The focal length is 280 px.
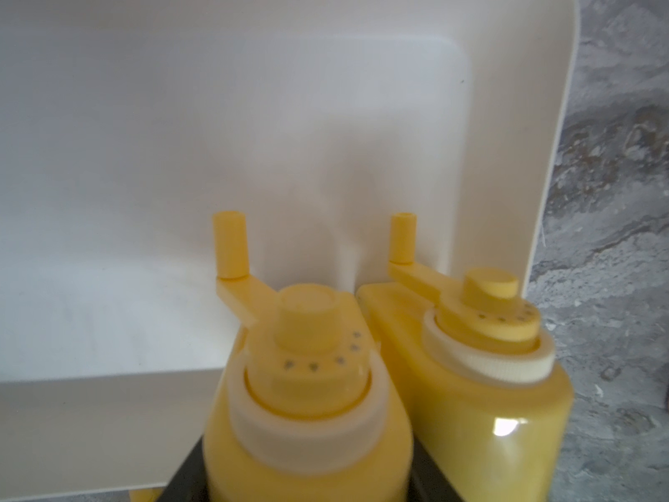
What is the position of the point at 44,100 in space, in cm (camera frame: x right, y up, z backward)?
(-11.8, 5.7, -10.3)

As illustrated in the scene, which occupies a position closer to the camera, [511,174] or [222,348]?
[511,174]

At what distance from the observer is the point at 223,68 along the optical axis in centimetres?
11.3

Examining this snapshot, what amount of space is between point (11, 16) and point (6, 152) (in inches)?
1.88

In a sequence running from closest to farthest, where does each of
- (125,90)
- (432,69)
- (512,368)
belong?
(512,368) → (125,90) → (432,69)

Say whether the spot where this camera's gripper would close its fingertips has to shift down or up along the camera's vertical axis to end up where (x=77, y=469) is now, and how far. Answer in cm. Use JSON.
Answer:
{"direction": "down", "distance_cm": 4.2}

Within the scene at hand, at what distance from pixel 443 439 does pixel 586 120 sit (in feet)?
0.523

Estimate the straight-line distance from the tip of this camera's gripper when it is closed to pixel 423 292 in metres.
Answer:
0.060

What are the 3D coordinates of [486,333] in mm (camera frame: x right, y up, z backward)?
(42, -22, -82)

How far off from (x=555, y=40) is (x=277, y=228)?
0.119 m

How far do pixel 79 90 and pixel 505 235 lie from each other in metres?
0.183

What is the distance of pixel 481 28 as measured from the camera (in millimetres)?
122

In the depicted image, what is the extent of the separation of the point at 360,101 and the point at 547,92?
0.067 metres

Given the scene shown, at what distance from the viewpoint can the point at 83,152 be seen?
4.35 inches

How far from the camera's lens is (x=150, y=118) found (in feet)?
0.369

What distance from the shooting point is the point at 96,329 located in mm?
131

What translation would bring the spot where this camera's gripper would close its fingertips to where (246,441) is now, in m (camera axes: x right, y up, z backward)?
(-0.008, 0.017, 0.040)

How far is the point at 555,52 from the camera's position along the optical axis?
0.340ft

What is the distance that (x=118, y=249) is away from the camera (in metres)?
0.123

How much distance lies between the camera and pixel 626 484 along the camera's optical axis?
0.785 ft

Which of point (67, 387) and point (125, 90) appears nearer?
point (125, 90)

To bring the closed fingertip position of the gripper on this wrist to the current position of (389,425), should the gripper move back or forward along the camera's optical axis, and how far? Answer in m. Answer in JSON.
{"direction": "back", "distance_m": 0.031}

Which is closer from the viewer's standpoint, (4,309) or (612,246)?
(4,309)

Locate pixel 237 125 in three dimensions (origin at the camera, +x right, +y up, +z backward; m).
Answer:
(-0.043, 0.051, -0.120)

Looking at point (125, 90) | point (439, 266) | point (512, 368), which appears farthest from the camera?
point (439, 266)

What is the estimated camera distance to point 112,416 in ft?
0.443

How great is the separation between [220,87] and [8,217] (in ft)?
0.358
